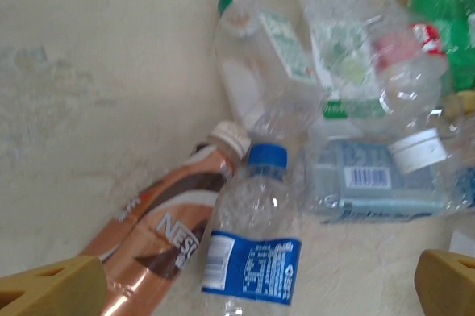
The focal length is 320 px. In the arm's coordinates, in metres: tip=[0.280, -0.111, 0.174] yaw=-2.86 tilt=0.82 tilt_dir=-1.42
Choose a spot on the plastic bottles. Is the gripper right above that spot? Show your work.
Plastic bottles: at (250, 259)
Where the gripper would land: (232, 268)
Error right in the image: about 0.012 m
Error up in the image: about 0.006 m
Image right, in the arm's axes = (cos(yaw), sin(yaw)) = (cos(-2.86), sin(-2.86)) = (-0.961, -0.278)
Image up, in the arm's axes = (-sin(yaw), cos(yaw)) = (0.278, -0.961)
Move = error right * image right + error up * image up = 0.012 * (-0.961, -0.278) + 0.006 * (0.278, -0.961) = (-0.010, -0.009) m
Goal = tip + move = (0.280, -0.111) + (-0.010, -0.009) = (0.270, -0.120) m
Length of the move = sqrt((-0.010)^2 + (-0.009)^2) = 0.013 m
Lined up (within 0.02 m)? 0.013 < 0.02, so yes
